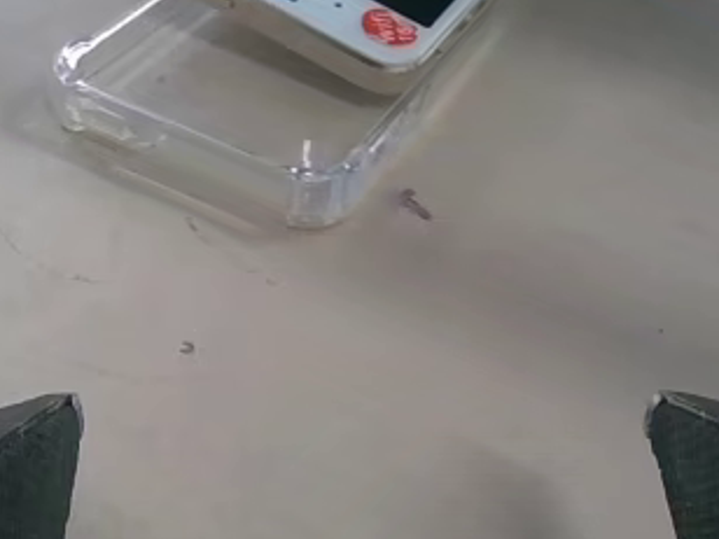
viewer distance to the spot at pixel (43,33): 180 mm
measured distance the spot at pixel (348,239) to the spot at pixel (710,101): 93 mm
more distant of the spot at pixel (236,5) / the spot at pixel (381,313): the spot at pixel (236,5)
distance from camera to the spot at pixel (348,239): 157 mm
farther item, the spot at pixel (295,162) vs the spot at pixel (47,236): the spot at pixel (295,162)
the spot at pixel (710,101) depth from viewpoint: 204 mm
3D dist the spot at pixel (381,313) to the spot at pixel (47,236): 54 mm
